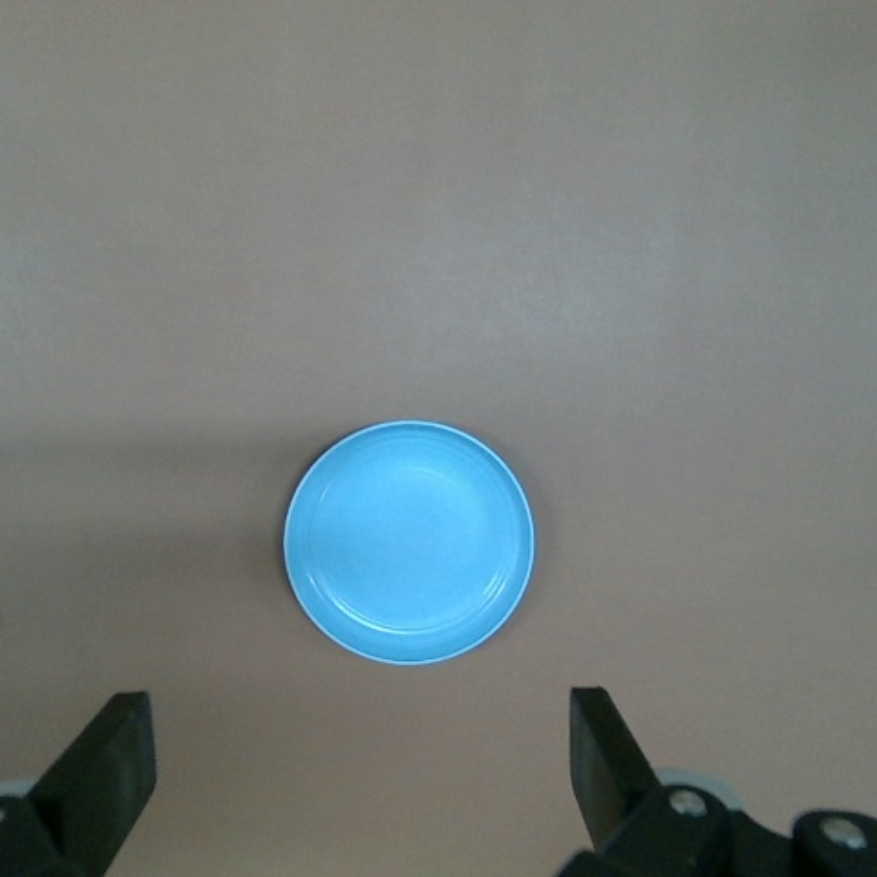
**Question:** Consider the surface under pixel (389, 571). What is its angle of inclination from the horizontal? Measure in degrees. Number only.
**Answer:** 1

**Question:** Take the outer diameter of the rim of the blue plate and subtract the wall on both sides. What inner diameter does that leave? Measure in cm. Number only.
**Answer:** 18.6

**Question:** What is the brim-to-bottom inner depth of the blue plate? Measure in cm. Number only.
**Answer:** 1.9

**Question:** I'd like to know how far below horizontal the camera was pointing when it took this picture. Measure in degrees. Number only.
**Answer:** 83

